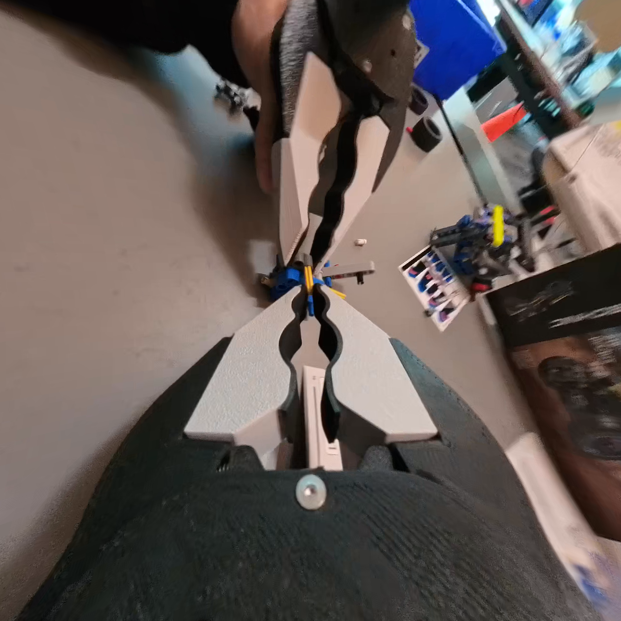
Along the camera's viewing axis, the surface at (440, 230) is 0.311 metres out.
In camera coordinates, the surface at (272, 17) has a depth of 0.137 metres.
In this image, the depth of the surface at (148, 92) is roughly 0.188 metres.
Of the surface at (340, 411) and the surface at (305, 374), the one nearer the lens is the surface at (340, 411).
Along the camera's viewing axis, the surface at (205, 248) is 0.170 metres out.
Seen from the camera, the surface at (265, 160) lies at a depth of 0.153 metres.
